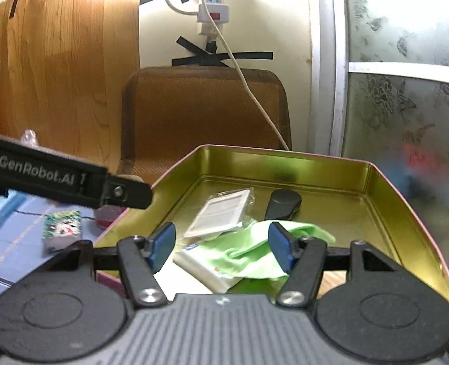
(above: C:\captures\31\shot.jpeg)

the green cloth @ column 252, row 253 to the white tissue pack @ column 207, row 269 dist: 1.9 inches
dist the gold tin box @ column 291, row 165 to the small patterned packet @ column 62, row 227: 14.3 inches
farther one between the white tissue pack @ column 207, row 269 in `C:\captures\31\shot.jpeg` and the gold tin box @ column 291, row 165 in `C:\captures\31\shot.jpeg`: the gold tin box
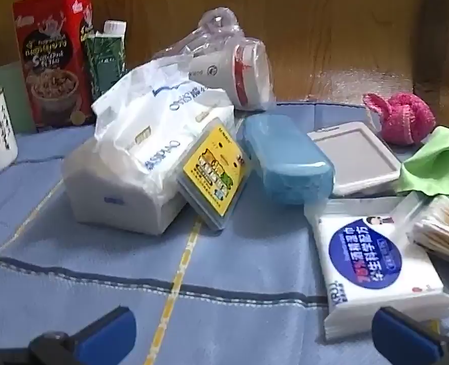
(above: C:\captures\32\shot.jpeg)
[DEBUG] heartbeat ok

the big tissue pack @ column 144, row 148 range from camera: 10.7 inches
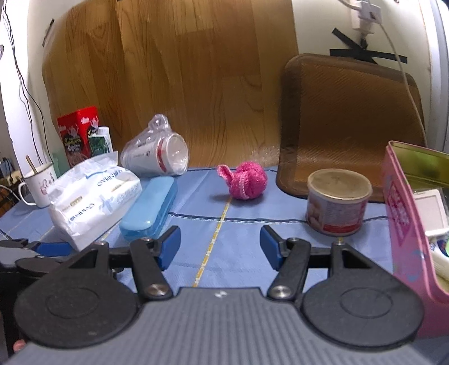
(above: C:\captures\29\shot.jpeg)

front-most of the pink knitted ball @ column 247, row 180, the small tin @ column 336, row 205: the small tin
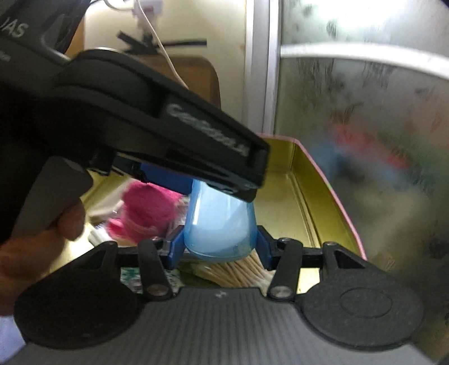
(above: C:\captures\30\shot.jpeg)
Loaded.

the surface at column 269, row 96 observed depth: 18.9 inches
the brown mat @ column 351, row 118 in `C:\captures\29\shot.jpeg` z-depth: 14.1 inches
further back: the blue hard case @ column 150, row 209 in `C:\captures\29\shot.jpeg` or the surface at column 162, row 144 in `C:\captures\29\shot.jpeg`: the surface at column 162, row 144 in `C:\captures\29\shot.jpeg`
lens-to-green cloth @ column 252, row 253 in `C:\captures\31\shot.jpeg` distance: 9.2 inches
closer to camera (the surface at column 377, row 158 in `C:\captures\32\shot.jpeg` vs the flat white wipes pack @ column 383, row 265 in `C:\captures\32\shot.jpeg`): the flat white wipes pack @ column 383, row 265 in `C:\captures\32\shot.jpeg`
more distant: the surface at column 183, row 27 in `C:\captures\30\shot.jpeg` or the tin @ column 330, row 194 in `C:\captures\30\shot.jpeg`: the surface at column 183, row 27 in `C:\captures\30\shot.jpeg`
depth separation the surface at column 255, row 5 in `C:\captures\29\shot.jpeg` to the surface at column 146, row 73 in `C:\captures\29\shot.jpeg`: 4.7 inches
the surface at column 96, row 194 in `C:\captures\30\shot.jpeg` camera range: 10.5 inches
